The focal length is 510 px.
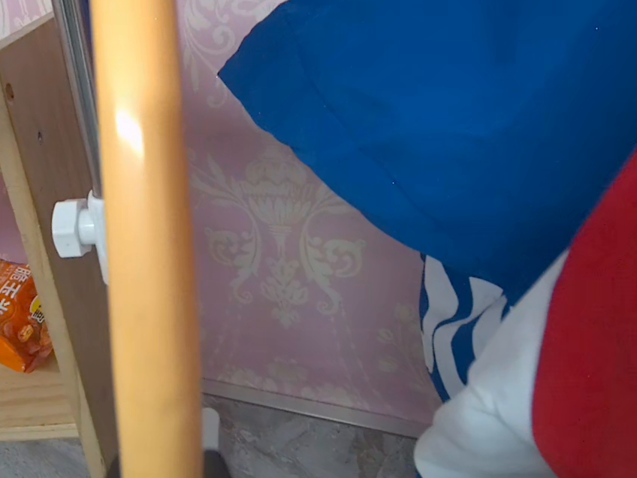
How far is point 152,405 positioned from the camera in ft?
0.208

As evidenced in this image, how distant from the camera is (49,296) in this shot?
0.987ft

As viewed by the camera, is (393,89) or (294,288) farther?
(294,288)

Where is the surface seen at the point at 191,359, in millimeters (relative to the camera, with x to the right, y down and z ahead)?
(-17, 15, 66)

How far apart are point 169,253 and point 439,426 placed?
0.531 feet

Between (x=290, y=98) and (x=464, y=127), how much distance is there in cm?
7.4

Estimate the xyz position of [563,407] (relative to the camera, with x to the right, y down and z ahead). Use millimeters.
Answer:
(58, 39, 156)

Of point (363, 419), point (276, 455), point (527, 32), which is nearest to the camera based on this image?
point (527, 32)

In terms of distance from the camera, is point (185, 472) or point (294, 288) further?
point (294, 288)

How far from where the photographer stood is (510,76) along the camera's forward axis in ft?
0.616

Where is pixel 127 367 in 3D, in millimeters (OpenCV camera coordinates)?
(-24, 16, 63)

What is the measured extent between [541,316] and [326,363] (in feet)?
1.715

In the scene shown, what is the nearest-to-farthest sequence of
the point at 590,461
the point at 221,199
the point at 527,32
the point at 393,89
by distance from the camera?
the point at 590,461 → the point at 527,32 → the point at 393,89 → the point at 221,199

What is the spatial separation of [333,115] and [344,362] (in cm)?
47.7

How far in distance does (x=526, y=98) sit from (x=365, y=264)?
1.344ft

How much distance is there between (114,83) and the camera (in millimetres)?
57

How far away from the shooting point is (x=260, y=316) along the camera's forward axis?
0.649 metres

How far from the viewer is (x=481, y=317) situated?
32.1 cm

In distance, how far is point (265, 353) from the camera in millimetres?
677

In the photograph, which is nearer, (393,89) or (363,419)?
(393,89)

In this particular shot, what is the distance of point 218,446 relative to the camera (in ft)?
2.030

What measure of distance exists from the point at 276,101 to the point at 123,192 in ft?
0.623

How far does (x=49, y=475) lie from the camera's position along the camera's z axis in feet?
1.831
